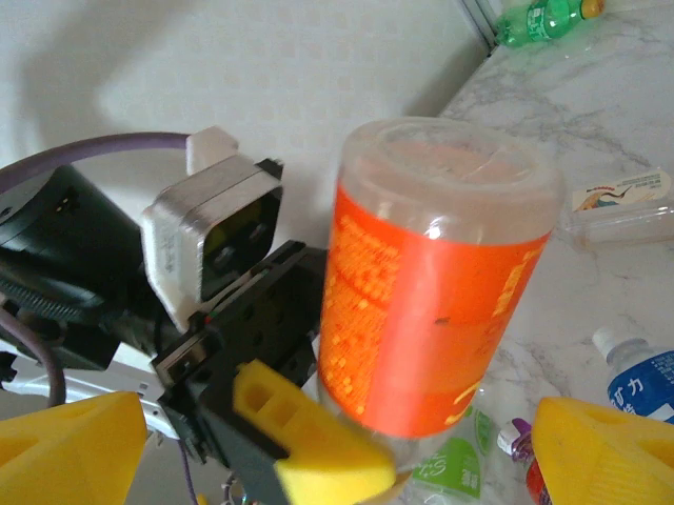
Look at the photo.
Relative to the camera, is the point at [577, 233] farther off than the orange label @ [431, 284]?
yes

